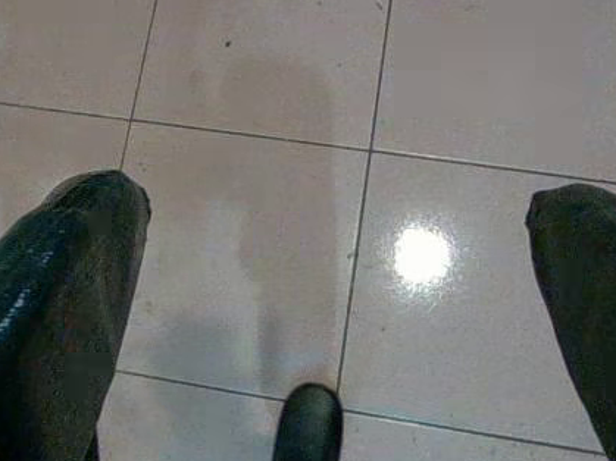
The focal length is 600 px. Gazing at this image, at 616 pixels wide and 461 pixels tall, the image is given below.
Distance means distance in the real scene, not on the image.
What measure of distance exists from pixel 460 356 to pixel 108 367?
1.994 feet

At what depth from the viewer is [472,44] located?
2.240 feet

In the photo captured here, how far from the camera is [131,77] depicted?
705 millimetres

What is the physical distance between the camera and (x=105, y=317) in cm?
7.9

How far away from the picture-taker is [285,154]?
2.241 ft

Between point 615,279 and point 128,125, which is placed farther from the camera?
point 128,125

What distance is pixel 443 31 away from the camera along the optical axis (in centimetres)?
68.6

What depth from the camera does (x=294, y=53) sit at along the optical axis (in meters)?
0.694

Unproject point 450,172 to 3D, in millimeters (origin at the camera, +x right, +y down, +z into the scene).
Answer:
(161, -66, 671)

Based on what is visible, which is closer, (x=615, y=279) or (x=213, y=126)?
(x=615, y=279)

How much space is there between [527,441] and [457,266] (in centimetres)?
18.9

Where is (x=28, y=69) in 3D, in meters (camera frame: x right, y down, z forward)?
(-0.344, -0.198, 0.715)

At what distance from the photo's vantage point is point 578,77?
67.2cm

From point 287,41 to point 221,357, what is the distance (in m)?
0.372

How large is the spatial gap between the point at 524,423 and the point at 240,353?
1.002 feet

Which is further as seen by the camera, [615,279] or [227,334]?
[227,334]

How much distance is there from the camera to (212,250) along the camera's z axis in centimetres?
67.7

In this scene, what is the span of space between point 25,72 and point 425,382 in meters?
0.594

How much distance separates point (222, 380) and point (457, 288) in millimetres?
276

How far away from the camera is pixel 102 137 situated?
0.700m

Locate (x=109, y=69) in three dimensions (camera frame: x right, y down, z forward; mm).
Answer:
(-241, -196, 708)
